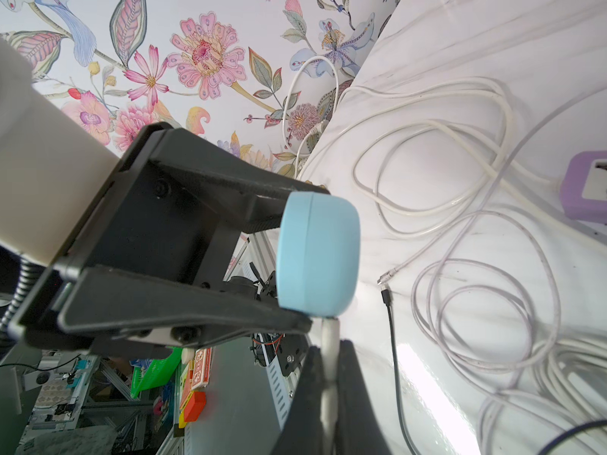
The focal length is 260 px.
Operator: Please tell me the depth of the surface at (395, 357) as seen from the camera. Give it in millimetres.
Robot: 311 millimetres
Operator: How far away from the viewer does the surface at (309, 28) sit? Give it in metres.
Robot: 0.576 metres
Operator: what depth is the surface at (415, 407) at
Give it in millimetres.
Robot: 278 millimetres
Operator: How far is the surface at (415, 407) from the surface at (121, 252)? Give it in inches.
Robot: 12.3 inches
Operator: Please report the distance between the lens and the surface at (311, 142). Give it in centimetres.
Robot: 70.5 centimetres
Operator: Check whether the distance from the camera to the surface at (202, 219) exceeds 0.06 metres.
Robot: yes
